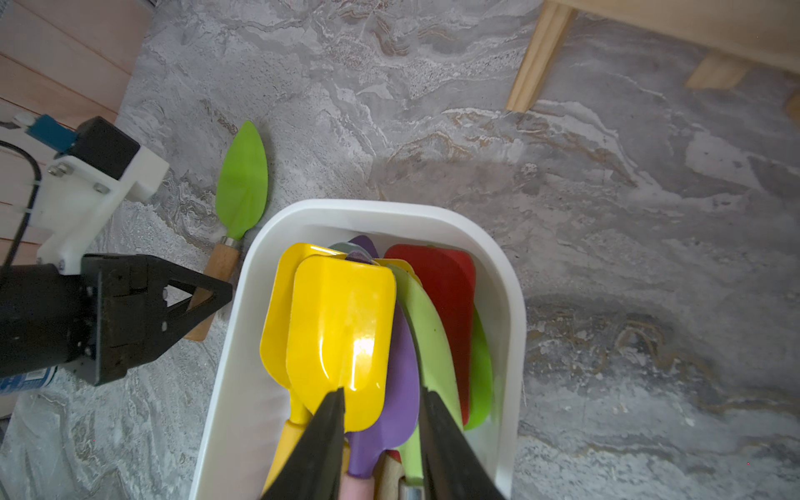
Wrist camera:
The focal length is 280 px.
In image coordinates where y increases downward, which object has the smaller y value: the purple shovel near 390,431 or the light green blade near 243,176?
the light green blade

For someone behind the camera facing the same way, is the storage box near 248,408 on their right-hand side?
no

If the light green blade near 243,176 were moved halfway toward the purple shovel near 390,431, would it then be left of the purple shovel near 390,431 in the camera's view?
yes

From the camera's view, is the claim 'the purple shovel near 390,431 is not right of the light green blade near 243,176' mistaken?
yes

